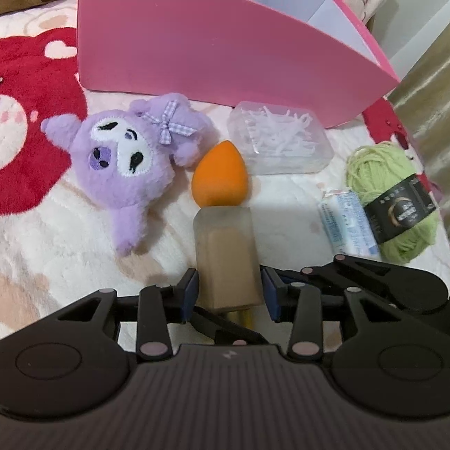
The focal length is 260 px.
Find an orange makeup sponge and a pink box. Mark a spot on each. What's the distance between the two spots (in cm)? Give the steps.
Orange makeup sponge: at (219, 180), depth ≈ 16.6 cm
Pink box: at (218, 54), depth ≈ 16.5 cm
Difference in the image plane ≈ 9.5 cm
Depth difference = 16.6 - 16.5 = 0.1 cm
Total distance = √(difference in the image plane² + depth difference²) = √(9.5² + 0.1²) = 9.5 cm
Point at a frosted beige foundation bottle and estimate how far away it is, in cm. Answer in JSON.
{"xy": [225, 263], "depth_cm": 14.7}
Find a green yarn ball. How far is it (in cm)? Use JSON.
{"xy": [395, 201], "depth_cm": 20.5}
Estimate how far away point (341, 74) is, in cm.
18.7
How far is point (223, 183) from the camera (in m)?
0.167
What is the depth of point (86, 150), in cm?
13.7
